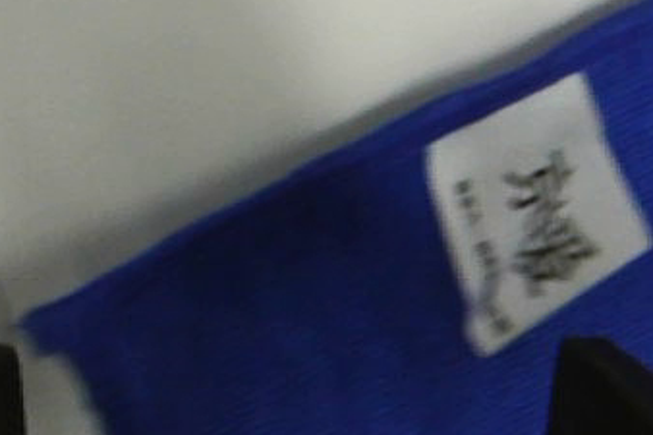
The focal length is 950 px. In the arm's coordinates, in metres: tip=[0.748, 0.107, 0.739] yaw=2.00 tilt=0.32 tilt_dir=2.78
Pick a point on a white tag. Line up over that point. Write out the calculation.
White tag: pixel (538, 209)
Where the gripper would land: (261, 378)
Offset right in the picture ≈ 0.042 m
Offset up in the picture ≈ 0.022 m
Picture right, in the arm's axes = (cos(yaw), sin(yaw)) = (cos(2.00), sin(2.00)) = (-0.416, 0.909)
Picture up, in the arm's axes = (-sin(yaw), cos(yaw)) = (-0.909, -0.416)
Move = offset right × picture right + offset up × picture up = 0.042 × (-0.416, 0.909) + 0.022 × (-0.909, -0.416) = (-0.037, 0.029) m
Target = tip + move = (0.748, 0.107) + (-0.037, 0.029) = (0.711, 0.136) m
Length of the move = √((-0.037)² + 0.029²) = 0.047 m
Lined up to begin with (within 0.02 m)? 0.047 ≥ 0.02, so no
